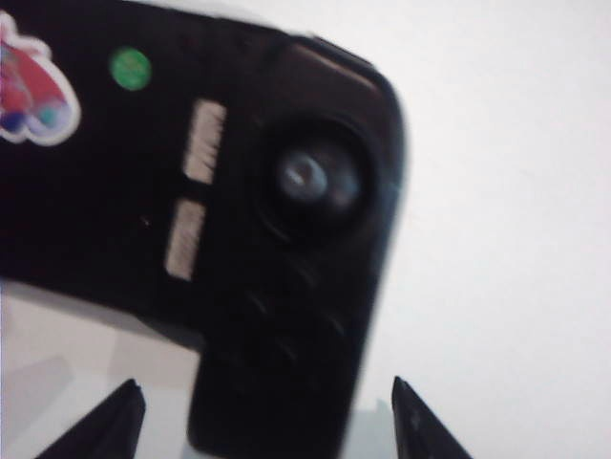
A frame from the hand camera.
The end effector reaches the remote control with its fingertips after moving 0.7 inches to the left, 1.6 inches up and 1.4 inches forward.
